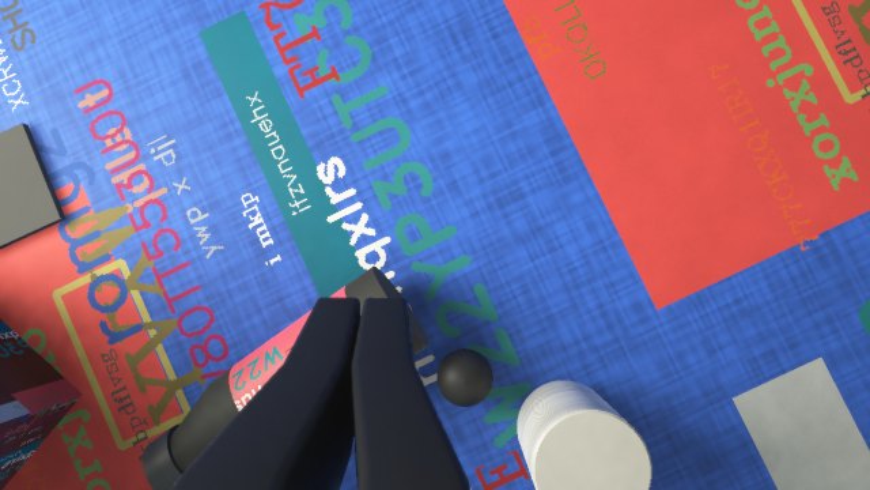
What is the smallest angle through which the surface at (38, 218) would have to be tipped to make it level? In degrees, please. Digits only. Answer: 1
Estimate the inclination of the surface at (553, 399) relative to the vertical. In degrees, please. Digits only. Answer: 0
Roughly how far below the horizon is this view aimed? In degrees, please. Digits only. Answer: 87
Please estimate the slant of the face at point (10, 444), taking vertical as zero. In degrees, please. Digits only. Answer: 0
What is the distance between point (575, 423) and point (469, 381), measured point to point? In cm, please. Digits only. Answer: 4.8
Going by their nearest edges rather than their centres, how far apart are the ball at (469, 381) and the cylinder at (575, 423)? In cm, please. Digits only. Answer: 1.9
